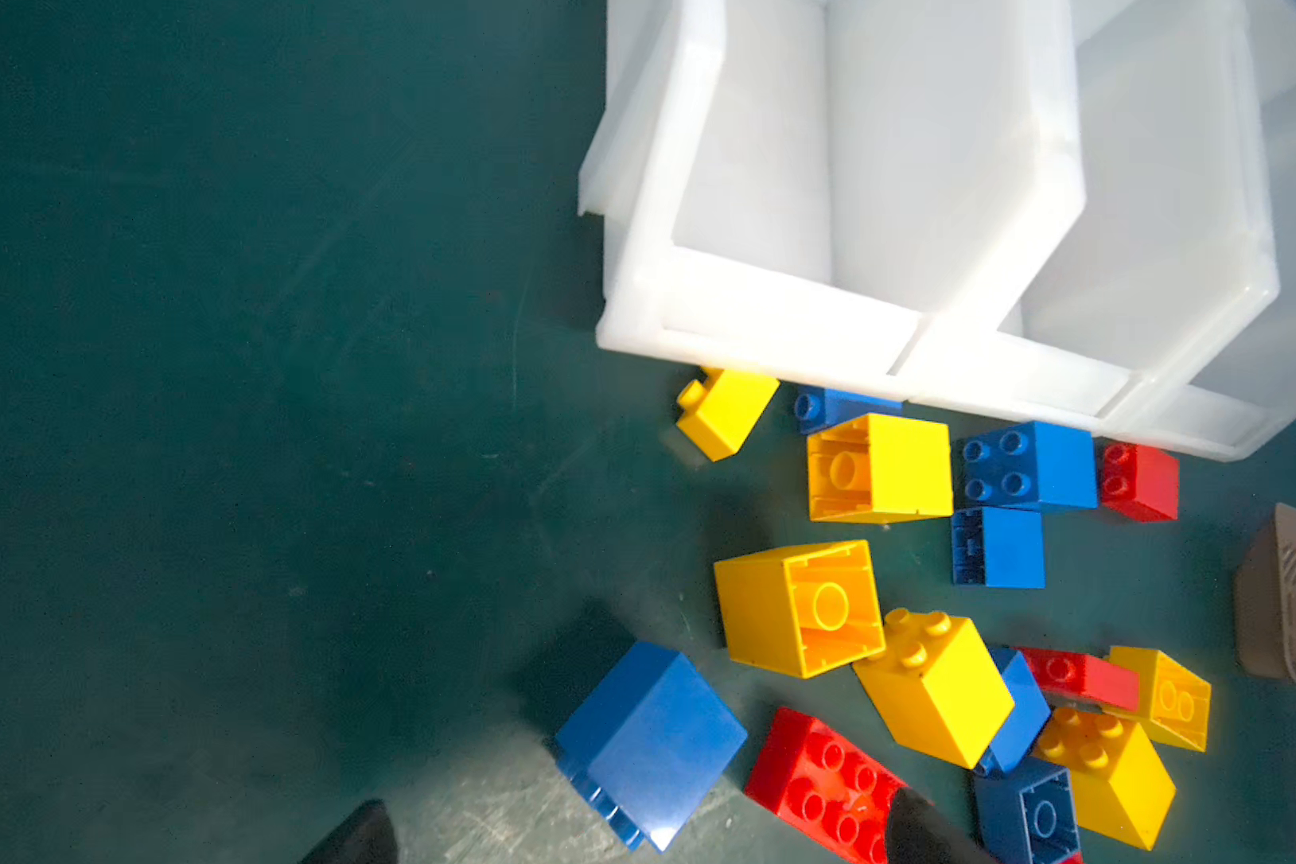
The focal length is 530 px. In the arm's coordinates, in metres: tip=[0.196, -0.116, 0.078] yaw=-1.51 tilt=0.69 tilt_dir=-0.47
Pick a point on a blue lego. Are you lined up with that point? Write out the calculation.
Blue lego: at (653, 735)
Where the gripper would land, going straight down: (541, 708)
Error right in the image ≈ 0.024 m
Error up in the image ≈ -0.002 m
Image right, in the arm's axes = (cos(yaw), sin(yaw)) = (cos(-1.51), sin(-1.51)) = (0.061, -0.998)
Image up, in the arm's axes = (-sin(yaw), cos(yaw)) = (0.998, 0.061)
Move = error right * image right + error up * image up = 0.024 * (0.061, -0.998) + (-0.002) * (0.998, 0.061) = (-0.001, -0.024) m
Target = tip + move = (0.196, -0.116) + (-0.001, -0.024) = (0.195, -0.140) m
Distance to move = sqrt((-0.001)^2 + (-0.024)^2) = 0.024 m
Lined up (within 0.02 m)? 0.024 >= 0.02, so no
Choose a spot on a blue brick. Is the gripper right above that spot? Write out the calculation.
Blue brick: at (1029, 467)
Where the gripper would land, going straight down: (541, 708)
Error right in the image ≈ 0.190 m
Error up in the image ≈ 0.076 m
Image right, in the arm's axes = (cos(yaw), sin(yaw)) = (cos(-1.51), sin(-1.51)) = (0.061, -0.998)
Image up, in the arm's axes = (-sin(yaw), cos(yaw)) = (0.998, 0.061)
Move = error right * image right + error up * image up = 0.190 * (0.061, -0.998) + 0.076 * (0.998, 0.061) = (0.087, -0.185) m
Target = tip + move = (0.196, -0.116) + (0.087, -0.185) = (0.283, -0.301) m
Distance to move = sqrt(0.087^2 + (-0.185)^2) = 0.204 m
Lined up (within 0.02 m)? 0.204 >= 0.02, so no
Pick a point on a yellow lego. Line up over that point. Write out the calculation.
Yellow lego: at (934, 686)
Where the gripper would land, going straight down: (541, 708)
Error right in the image ≈ 0.127 m
Error up in the image ≈ 0.001 m
Image right, in the arm's axes = (cos(yaw), sin(yaw)) = (cos(-1.51), sin(-1.51)) = (0.061, -0.998)
Image up, in the arm's axes = (-sin(yaw), cos(yaw)) = (0.998, 0.061)
Move = error right * image right + error up * image up = 0.127 * (0.061, -0.998) + 0.001 * (0.998, 0.061) = (0.009, -0.127) m
Target = tip + move = (0.196, -0.116) + (0.009, -0.127) = (0.205, -0.243) m
Distance to move = sqrt(0.009^2 + (-0.127)^2) = 0.127 m
Lined up before the move (within 0.02 m)? 0.127 >= 0.02, so no
